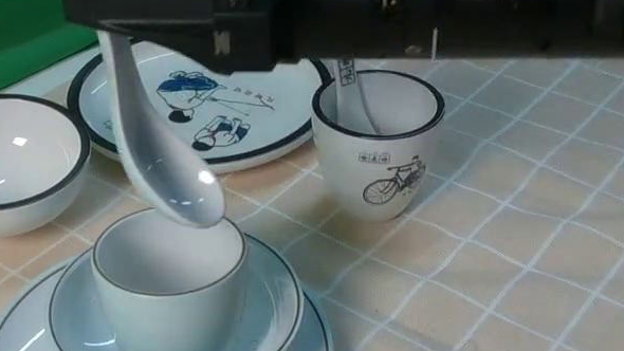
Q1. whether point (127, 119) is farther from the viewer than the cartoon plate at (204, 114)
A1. no

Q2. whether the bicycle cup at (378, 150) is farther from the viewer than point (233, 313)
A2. yes

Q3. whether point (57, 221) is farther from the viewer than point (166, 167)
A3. yes

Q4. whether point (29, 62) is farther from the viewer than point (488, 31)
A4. yes

